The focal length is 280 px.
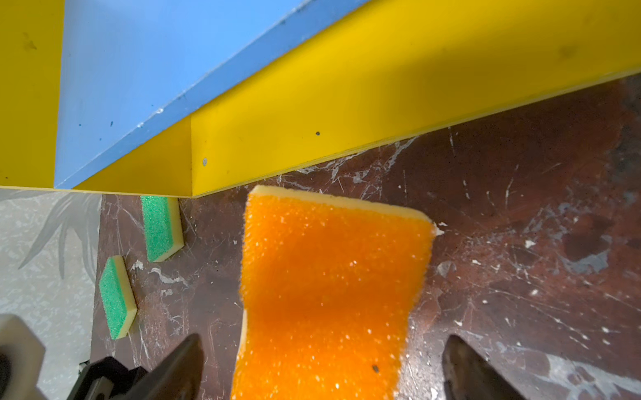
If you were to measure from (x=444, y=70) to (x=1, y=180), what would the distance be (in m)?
0.35

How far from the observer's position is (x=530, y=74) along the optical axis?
0.15 metres

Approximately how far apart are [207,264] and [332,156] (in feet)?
0.72

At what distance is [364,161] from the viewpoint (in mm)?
223

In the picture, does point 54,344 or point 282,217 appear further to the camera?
point 54,344

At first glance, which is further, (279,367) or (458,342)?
(279,367)

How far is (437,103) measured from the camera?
0.18m

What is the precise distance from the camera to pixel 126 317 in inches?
18.13

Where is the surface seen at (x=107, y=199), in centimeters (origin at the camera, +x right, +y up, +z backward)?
(-45.1, 0.3, -58.6)

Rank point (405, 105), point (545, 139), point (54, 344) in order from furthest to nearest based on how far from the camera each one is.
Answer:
point (54, 344) → point (405, 105) → point (545, 139)

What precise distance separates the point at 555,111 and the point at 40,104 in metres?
0.40

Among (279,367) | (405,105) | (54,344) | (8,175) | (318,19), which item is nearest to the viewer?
(318,19)

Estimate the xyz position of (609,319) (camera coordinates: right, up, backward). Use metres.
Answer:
(0.142, -0.055, -0.139)

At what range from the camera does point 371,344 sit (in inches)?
4.22

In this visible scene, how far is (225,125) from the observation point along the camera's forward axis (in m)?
0.32

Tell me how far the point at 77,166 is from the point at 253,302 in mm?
199

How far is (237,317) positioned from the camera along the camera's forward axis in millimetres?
310

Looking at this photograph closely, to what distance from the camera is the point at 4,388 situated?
9.9 centimetres

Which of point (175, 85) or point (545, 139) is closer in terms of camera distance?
point (175, 85)

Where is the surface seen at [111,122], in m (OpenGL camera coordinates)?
(-0.127, 0.045, -0.167)

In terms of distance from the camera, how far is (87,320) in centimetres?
64.3

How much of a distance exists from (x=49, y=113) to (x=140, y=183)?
9.6cm

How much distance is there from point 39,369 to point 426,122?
225 millimetres
